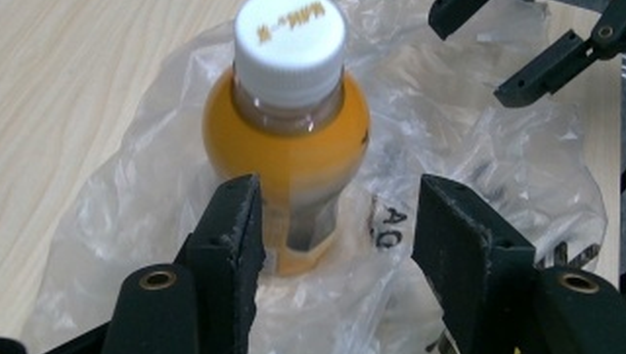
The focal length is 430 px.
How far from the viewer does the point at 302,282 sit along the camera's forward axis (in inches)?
9.51

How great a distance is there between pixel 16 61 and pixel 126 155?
14.7 cm

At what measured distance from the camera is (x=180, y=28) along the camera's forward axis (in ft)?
1.049

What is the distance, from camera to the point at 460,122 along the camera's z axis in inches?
11.37

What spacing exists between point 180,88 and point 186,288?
0.205m

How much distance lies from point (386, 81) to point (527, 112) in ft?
0.290

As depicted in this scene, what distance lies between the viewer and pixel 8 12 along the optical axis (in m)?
0.314

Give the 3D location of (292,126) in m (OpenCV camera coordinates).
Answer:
(-0.006, -0.015, 0.126)

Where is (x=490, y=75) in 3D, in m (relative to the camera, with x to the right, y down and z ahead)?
(0.130, -0.075, 0.315)

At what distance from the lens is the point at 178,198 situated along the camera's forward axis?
9.96 inches

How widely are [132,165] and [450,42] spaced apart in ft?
0.806

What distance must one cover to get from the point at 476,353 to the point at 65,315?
8.91 inches

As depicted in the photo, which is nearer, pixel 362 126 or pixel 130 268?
pixel 362 126

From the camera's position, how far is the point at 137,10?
32.4 cm

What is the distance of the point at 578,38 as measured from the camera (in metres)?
0.182

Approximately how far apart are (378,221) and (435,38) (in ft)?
0.544

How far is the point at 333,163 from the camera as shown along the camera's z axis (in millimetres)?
136

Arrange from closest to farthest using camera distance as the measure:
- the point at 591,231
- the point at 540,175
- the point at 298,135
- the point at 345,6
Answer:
the point at 298,135 → the point at 591,231 → the point at 540,175 → the point at 345,6

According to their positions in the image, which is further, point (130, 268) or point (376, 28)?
point (376, 28)

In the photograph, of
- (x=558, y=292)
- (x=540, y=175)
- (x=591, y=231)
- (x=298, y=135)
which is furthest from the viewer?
(x=540, y=175)

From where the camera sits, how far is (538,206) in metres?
0.220

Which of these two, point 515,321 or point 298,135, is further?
point 298,135

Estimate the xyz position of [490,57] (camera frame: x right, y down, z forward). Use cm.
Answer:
(13.4, -9.0, 32.4)
